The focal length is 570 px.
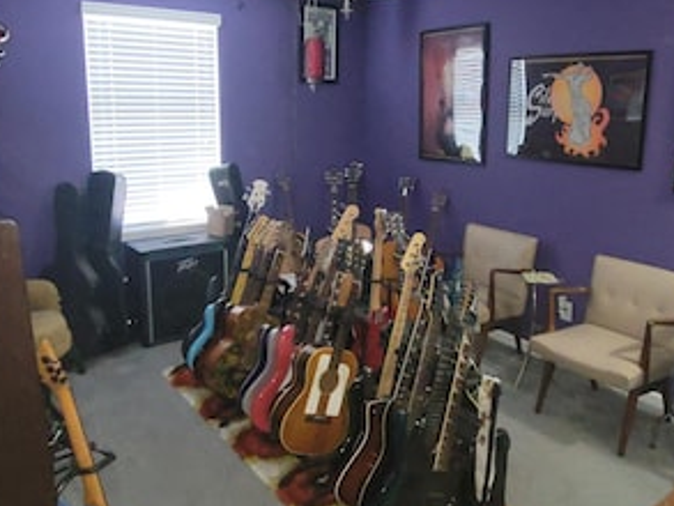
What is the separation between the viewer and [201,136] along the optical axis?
4173 millimetres

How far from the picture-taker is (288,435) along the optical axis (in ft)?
8.12

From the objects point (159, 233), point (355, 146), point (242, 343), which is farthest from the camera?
point (355, 146)

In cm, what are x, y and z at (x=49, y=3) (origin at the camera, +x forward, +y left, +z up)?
(339, 171, 151)

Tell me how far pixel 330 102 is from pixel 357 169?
0.60 metres

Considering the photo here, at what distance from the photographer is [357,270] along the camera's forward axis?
2.98m

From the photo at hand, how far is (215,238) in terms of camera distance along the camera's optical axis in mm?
4040

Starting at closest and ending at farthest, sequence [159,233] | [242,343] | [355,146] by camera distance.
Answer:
[242,343] → [159,233] → [355,146]

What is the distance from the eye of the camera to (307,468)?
258cm

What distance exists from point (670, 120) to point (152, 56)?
323 cm

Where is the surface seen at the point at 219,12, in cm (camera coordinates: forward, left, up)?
(398, 83, 173)

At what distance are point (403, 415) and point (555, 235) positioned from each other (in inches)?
78.0

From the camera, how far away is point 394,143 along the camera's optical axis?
463 cm

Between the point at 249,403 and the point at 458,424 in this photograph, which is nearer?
the point at 458,424

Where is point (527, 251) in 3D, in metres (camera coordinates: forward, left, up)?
(3.57, -1.23, 0.02)

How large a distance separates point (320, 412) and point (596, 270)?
5.86 feet

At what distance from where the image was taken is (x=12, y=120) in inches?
136

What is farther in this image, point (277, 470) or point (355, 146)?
point (355, 146)

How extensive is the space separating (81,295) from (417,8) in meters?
3.09

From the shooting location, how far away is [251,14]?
413cm

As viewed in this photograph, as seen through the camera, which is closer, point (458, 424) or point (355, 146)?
point (458, 424)

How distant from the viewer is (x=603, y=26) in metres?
3.06

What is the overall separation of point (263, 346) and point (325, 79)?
2575mm
